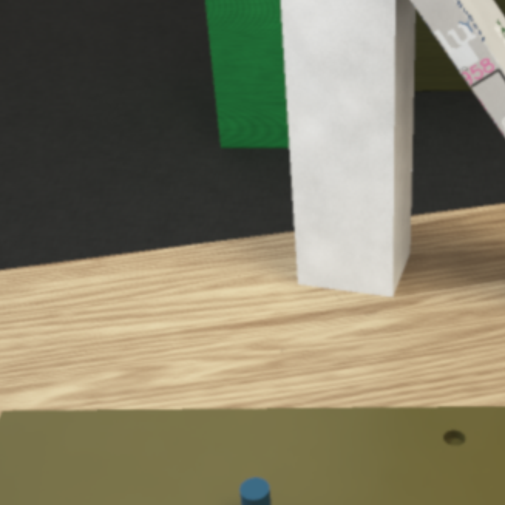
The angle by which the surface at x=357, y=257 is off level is 90 degrees.
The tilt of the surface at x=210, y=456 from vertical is 90 degrees.
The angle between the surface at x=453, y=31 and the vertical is 0 degrees.
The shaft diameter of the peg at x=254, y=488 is 1 centimetre.
